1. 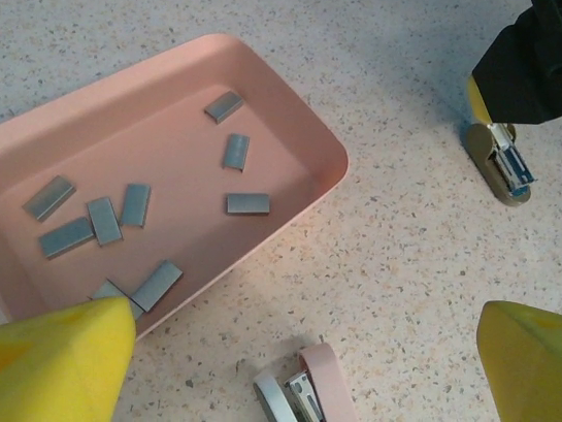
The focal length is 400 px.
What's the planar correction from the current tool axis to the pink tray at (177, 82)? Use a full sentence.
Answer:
The horizontal and vertical correction to target the pink tray at (177, 82) is 0.085 metres left and 0.007 metres up.
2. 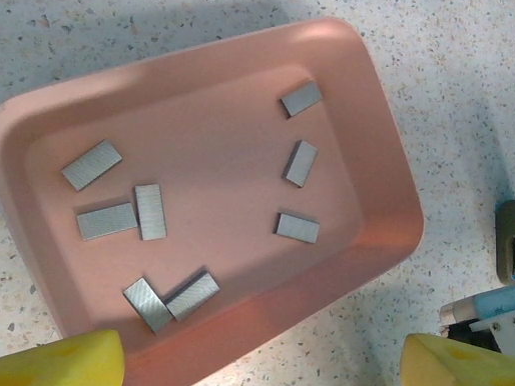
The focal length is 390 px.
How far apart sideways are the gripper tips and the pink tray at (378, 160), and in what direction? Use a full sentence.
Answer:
For the fingers to line up with the pink tray at (378, 160), the hand should shift 0.065 metres right.
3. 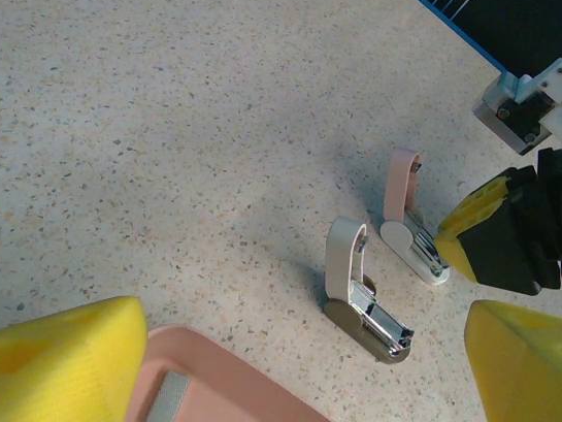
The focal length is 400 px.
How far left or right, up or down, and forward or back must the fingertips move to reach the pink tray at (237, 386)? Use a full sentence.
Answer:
The arm brings its fingertips to the pink tray at (237, 386) by translating the gripper 0.032 metres left, 0.108 metres down and 0.058 metres forward.
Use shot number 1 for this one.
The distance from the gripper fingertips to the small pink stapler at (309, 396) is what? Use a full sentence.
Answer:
The gap from the gripper tips to the small pink stapler at (309, 396) is around 0.120 metres.
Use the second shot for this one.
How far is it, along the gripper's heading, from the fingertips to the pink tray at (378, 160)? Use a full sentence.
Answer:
Depth-wise, along the approach, the pink tray at (378, 160) lies in front of the fingers by 0.141 metres.
